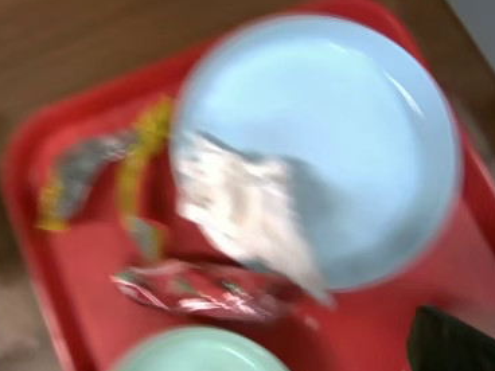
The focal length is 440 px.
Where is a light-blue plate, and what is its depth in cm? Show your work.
Position in the image: (306, 92)
Edges: (218, 47), (441, 227)
Apparent size = sqrt((441 - 218)^2 + (227 - 47)^2) = 287 px
Physical size: about 18.4 cm
Distance from the camera = focal length * physical size / apparent size = 440 * 18.4 / 287 = 28.2 cm
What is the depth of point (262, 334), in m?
0.282
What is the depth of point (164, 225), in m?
0.299
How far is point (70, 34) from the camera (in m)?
0.331
